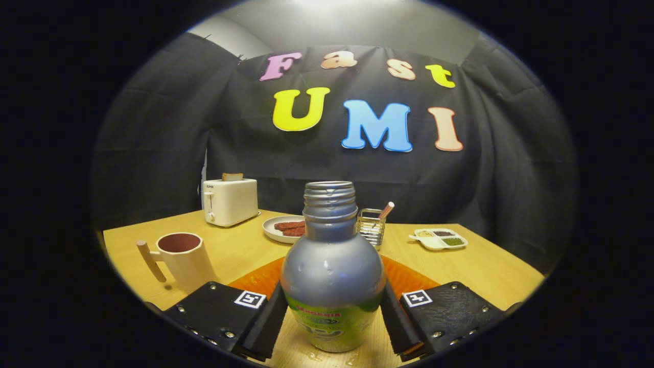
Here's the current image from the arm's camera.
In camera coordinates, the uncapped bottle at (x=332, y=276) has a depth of 8 cm.
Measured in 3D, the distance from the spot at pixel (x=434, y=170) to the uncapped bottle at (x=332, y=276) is 77 cm.
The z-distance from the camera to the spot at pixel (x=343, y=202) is 9 cm.
